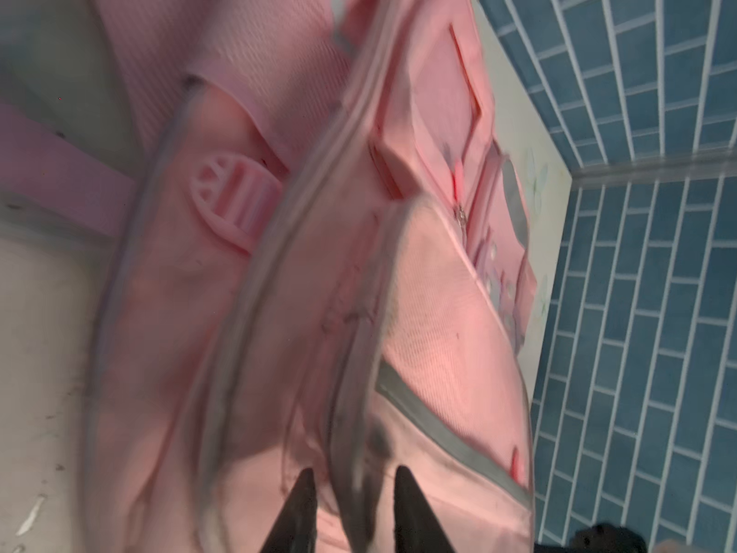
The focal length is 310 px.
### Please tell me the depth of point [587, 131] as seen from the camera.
0.601 metres.

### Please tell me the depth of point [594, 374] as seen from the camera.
0.664 metres.

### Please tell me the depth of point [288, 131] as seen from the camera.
0.157 metres.

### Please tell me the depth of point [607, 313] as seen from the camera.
0.670 metres.

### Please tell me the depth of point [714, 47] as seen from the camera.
0.408 metres.

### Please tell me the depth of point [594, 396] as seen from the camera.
0.657 metres.

